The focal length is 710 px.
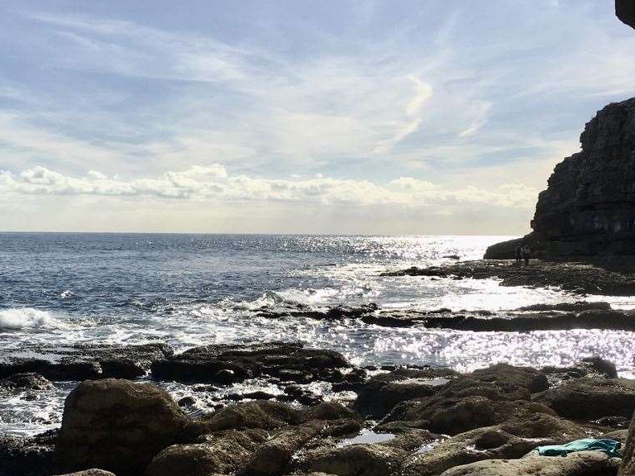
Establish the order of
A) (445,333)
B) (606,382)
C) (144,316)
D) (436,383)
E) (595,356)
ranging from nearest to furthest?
(606,382)
(436,383)
(595,356)
(445,333)
(144,316)

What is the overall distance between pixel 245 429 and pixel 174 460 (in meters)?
3.16

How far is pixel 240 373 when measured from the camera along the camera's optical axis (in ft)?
81.4

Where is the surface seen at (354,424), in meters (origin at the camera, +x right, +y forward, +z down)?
(0.85, 16.59, 4.34)

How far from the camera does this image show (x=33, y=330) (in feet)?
115

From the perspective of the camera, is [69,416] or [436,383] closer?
[69,416]

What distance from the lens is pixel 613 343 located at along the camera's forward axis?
105ft

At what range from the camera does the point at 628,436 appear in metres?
3.86

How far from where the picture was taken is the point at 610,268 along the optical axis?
197ft

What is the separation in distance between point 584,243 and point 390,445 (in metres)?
67.1

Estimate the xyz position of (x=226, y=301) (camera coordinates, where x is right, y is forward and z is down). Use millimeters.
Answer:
(-6274, 49094, 4384)

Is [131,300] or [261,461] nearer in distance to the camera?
[261,461]

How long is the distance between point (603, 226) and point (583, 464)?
71.5 m

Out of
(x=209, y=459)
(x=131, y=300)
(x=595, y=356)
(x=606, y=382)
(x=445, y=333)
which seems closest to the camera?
(x=209, y=459)

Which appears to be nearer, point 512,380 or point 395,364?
point 512,380

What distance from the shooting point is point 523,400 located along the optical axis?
1620cm

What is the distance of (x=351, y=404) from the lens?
69.4 ft

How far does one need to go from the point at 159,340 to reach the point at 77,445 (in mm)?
19890

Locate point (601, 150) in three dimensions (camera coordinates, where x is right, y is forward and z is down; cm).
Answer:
(2954, 7533, -906)

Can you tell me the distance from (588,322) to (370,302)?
1724 centimetres

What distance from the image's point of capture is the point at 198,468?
12.5 meters

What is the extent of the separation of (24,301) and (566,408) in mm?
39731

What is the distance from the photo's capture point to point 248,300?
165ft
